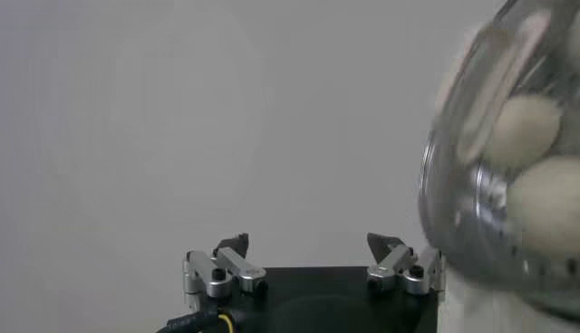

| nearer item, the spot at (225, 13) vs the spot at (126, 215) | The spot at (225, 13). |
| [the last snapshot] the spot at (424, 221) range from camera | 34.7 cm. |
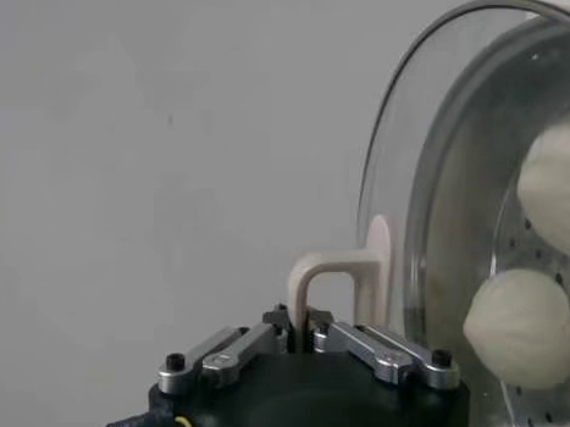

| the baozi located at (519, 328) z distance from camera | 24.7 cm. |
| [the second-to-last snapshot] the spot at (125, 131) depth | 57.0 cm. |
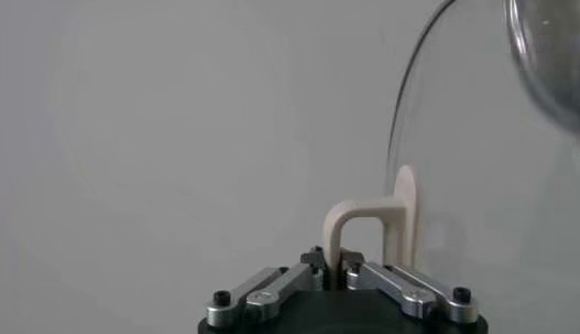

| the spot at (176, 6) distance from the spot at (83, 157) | 29.9 cm. |
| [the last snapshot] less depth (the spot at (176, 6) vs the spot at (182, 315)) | The spot at (176, 6). |
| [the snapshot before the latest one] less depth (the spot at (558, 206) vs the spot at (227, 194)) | The spot at (558, 206). |
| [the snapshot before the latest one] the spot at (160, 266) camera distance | 49.6 cm. |
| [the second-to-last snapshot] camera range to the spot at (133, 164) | 48.8 cm. |
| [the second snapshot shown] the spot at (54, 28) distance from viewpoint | 47.6 cm. |
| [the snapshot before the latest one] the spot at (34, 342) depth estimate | 49.8 cm. |
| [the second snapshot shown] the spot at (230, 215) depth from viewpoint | 49.5 cm. |
